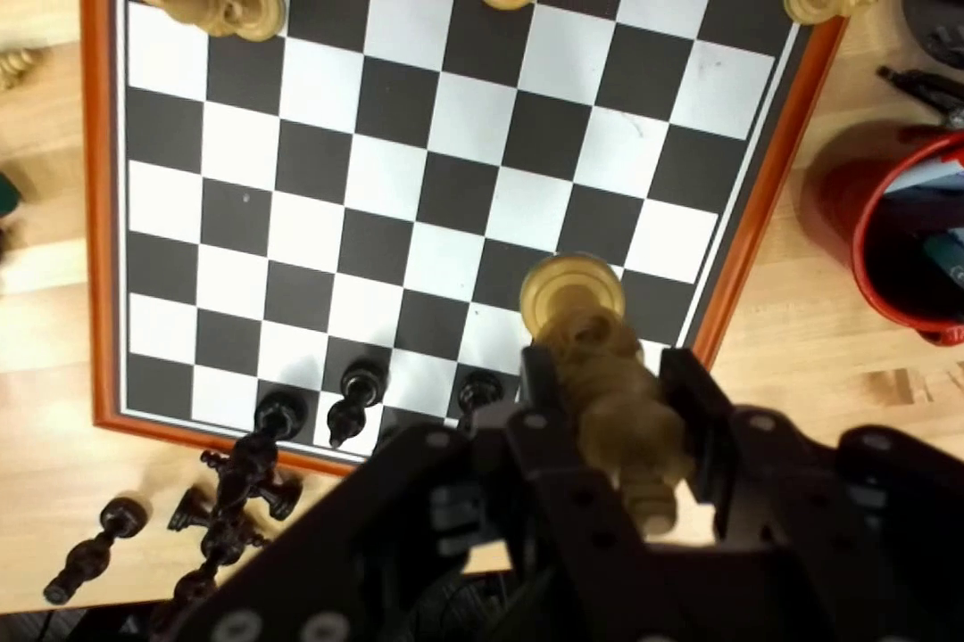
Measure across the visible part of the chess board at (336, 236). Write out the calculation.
Real size ~ 37.9 cm
Endpoints: (90, 236), (758, 236)
Size in the image = 758 - 90 = 668 px
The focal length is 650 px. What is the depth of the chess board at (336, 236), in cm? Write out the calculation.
Depth = focal length * real size / size in the image = 650 * 37.9 / 668 = 36.9 cm
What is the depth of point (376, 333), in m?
0.389
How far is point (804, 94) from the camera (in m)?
0.326
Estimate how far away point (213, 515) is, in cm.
40.8
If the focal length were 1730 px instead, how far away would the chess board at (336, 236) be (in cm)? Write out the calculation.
Depth = focal length * real size / size in the image = 1730 * 37.9 / 668 = 98.2 cm
